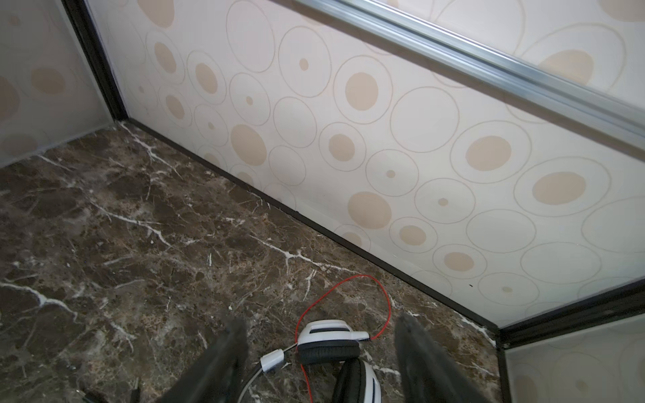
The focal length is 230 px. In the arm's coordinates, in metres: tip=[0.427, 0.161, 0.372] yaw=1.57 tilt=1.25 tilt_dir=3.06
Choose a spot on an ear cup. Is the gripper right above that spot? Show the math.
Ear cup: at (319, 354)
Spot straight below the gripper: below the image
Error right in the image ≈ 0.067 m
Error up in the image ≈ 0.049 m
Image right, in the arm's axes = (cos(yaw), sin(yaw)) = (cos(1.57), sin(1.57)) = (0.001, 1.000)
Image up, in the arm's axes = (-sin(yaw), cos(yaw)) = (-1.000, 0.001)
Move = error right × image right + error up × image up = 0.067 × (0.001, 1.000) + 0.049 × (-1.000, 0.001) = (-0.049, 0.067) m
Target = tip + move = (0.427, 0.161) + (-0.049, 0.067) = (0.378, 0.228) m
Distance to move = √((-0.049)² + 0.067²) = 0.083 m
Lined up (within 0.02 m)? 0.083 ≥ 0.02, so no
